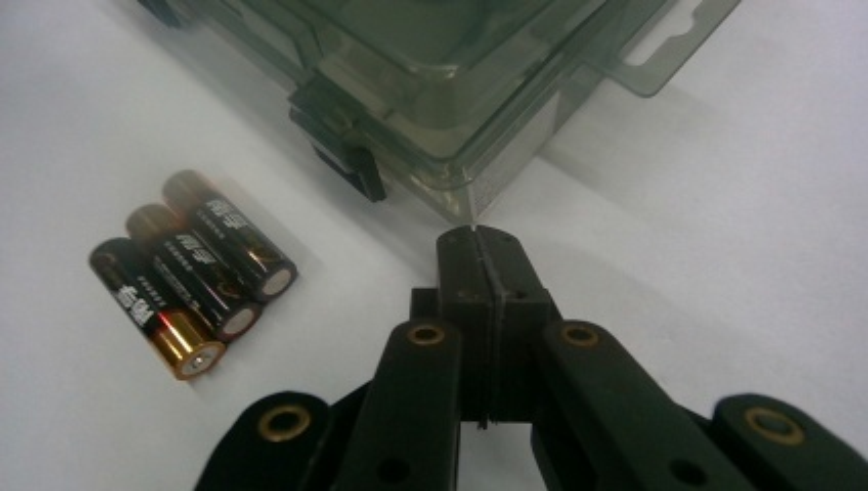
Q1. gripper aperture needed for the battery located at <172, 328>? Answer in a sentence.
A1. The real-world width of the battery located at <172, 328> is close to 1.2 cm.

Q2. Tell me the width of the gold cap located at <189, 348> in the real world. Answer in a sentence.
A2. Width-wise, the gold cap located at <189, 348> comes in at 1.7 cm.

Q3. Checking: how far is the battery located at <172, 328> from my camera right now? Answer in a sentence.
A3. In this image, the depth of the battery located at <172, 328> is roughly 11.8 cm.

